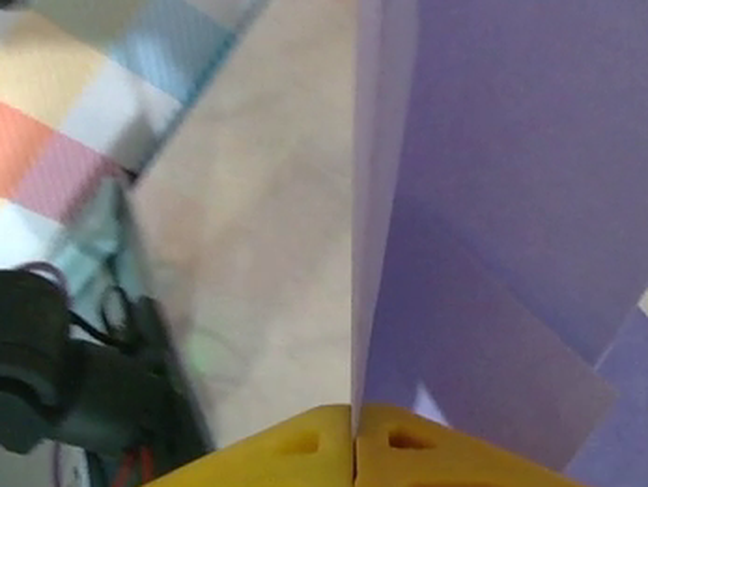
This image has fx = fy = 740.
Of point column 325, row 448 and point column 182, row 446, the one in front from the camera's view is point column 325, row 448.
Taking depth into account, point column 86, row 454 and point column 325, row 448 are 0.493 m apart.
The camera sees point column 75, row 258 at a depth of 0.667 m.
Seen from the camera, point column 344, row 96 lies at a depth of 0.495 m.
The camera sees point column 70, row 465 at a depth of 0.536 m.
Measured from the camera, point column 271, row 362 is 0.434 m away.
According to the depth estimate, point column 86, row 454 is 0.528 m from the camera.
